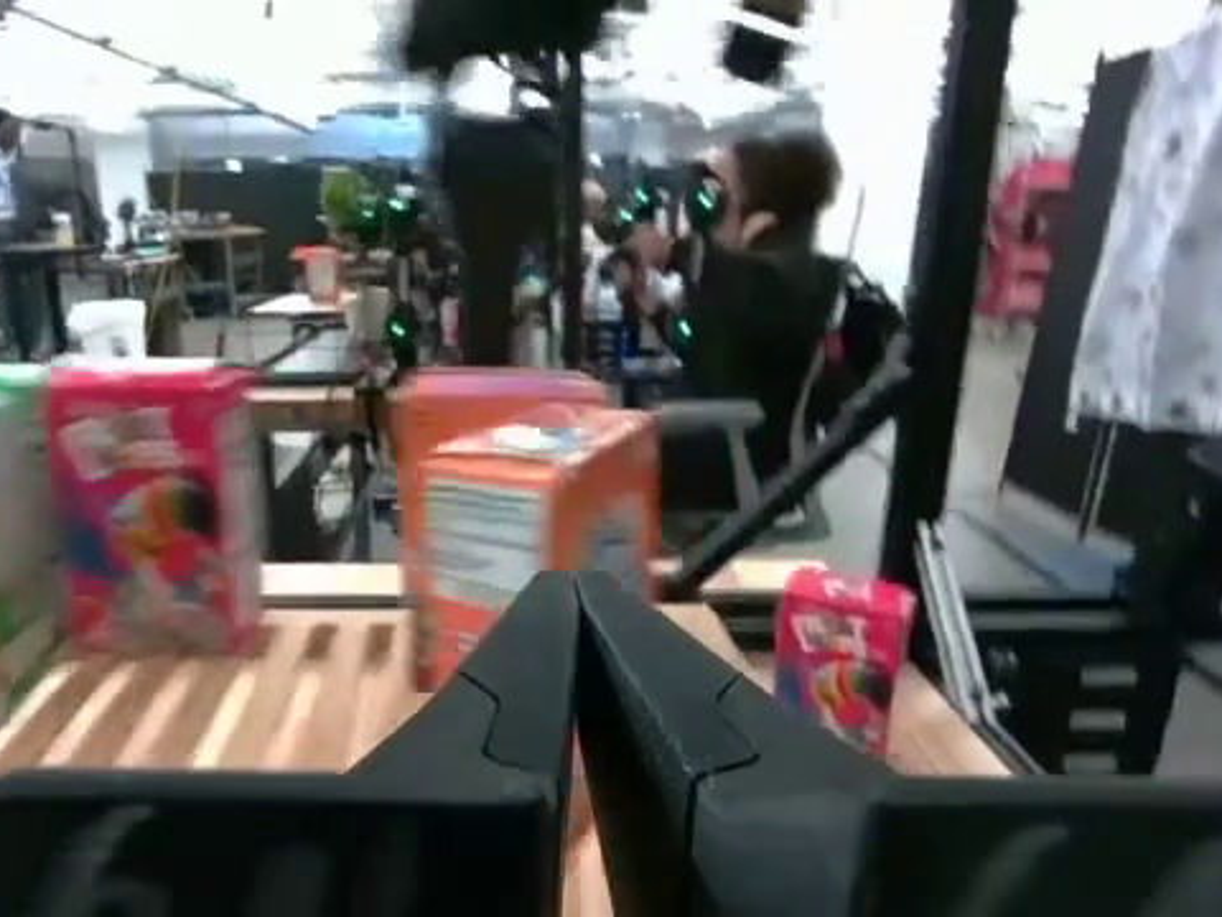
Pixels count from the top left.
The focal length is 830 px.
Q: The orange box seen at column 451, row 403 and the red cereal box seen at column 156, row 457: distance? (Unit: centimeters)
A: 13.3
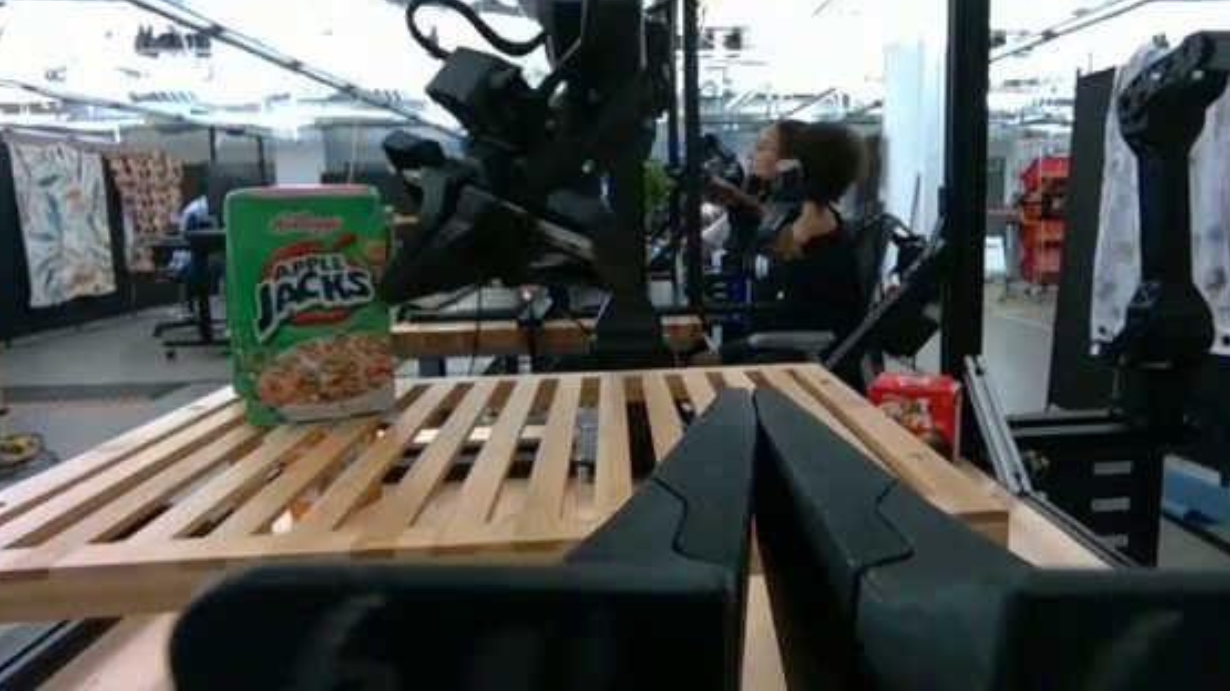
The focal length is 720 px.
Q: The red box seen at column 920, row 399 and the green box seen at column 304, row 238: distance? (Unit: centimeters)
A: 48.6
